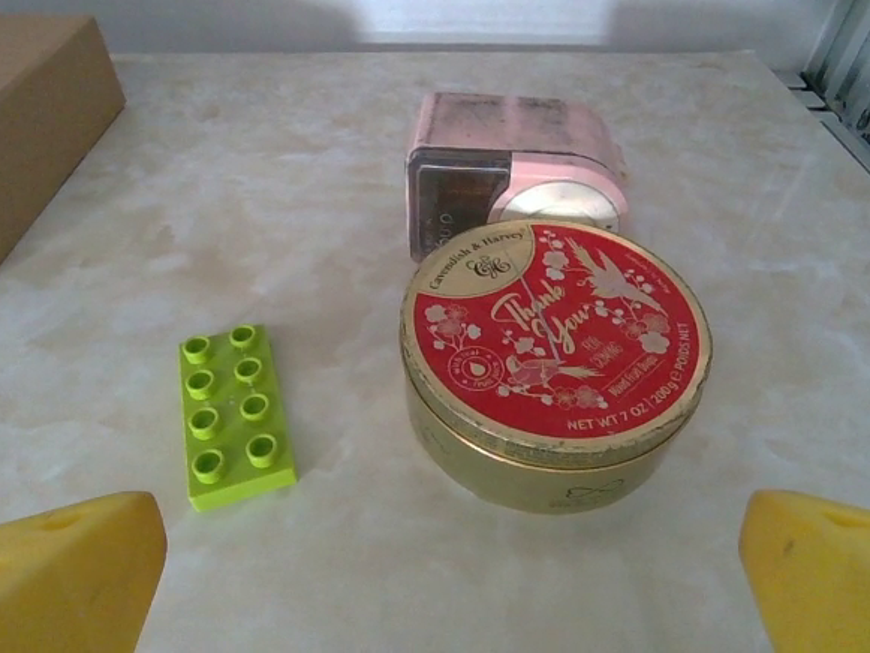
1. If the wrist turned the camera away from the green toy brick at (238,451), would it be turning right or left?
Right
2. Reading the photo left to right like a line of English text, do you come to the green toy brick at (238,451) after or before the photo's centre?
Before
